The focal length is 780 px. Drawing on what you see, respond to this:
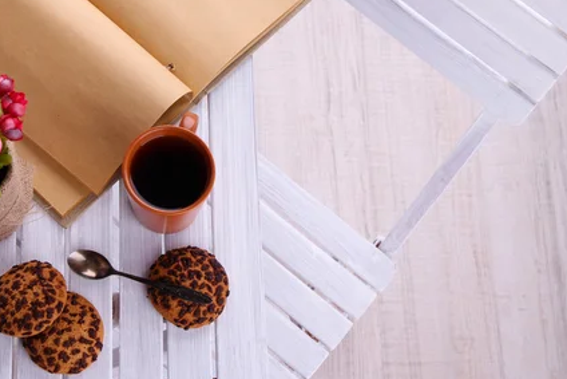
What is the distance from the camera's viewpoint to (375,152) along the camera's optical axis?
5.71 ft

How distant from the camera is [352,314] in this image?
114 centimetres

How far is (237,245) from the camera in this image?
0.86m

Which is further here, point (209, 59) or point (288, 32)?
point (288, 32)

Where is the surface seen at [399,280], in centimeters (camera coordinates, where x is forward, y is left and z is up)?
(169, -25, -19)

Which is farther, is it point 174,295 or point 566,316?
point 566,316

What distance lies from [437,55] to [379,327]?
782mm

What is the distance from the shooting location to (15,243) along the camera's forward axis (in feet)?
2.73

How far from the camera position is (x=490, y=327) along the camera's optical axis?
5.55 feet

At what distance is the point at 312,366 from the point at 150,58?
1.64ft

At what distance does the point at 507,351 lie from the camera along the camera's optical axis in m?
1.68

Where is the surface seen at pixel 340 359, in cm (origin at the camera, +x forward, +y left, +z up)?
(165, -12, -35)

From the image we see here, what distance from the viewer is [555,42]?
869 millimetres

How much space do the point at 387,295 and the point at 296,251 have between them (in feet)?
1.96

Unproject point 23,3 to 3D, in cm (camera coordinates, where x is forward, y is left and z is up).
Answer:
(84, 28, 20)

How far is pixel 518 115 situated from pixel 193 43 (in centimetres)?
43

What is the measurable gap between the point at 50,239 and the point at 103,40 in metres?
0.22

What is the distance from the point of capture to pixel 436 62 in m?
1.06

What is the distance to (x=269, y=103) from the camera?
5.68 feet

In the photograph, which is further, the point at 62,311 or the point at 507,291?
the point at 507,291

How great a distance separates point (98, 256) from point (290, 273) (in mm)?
369
